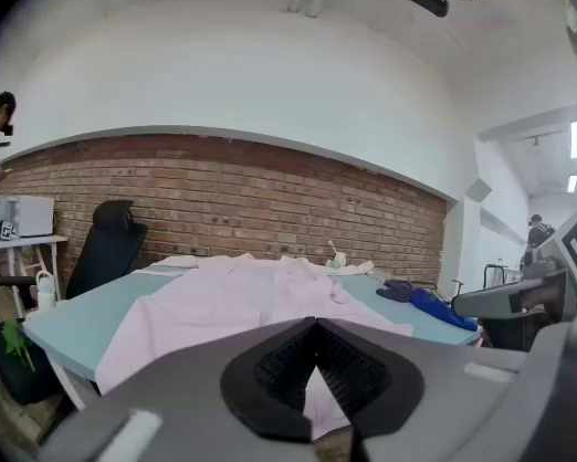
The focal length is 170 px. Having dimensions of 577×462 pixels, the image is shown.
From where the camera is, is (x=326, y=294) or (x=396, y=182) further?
(x=396, y=182)

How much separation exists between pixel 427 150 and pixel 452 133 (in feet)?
2.017

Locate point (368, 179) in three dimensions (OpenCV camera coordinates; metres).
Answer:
(0.547, -0.365, 1.051)

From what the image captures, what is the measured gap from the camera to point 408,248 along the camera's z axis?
1.120m

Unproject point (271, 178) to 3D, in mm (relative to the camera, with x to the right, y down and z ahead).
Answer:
(-101, -301, 944)

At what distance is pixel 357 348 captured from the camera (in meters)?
0.059

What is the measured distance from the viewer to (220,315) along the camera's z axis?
0.986 ft

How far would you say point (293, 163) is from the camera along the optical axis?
964 millimetres

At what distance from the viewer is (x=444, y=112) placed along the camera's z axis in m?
1.020

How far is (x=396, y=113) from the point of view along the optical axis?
92.3 centimetres

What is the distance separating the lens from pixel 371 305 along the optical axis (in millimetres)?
429

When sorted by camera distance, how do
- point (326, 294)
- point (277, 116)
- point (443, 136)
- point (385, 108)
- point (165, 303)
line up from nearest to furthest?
point (165, 303) → point (326, 294) → point (277, 116) → point (385, 108) → point (443, 136)

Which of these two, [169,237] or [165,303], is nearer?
[165,303]

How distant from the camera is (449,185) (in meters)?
1.041

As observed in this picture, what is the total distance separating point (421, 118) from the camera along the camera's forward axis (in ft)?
3.174

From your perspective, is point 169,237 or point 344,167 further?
point 344,167

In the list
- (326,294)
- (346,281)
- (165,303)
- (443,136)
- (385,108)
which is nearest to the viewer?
(165,303)

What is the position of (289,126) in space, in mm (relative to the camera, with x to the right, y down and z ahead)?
(-9, -555, 814)

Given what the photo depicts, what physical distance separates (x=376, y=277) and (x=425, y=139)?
1.192 m

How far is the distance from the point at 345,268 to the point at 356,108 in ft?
3.228

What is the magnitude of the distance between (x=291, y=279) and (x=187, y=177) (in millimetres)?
798

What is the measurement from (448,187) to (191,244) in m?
1.958

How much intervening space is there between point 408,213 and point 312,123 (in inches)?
38.71
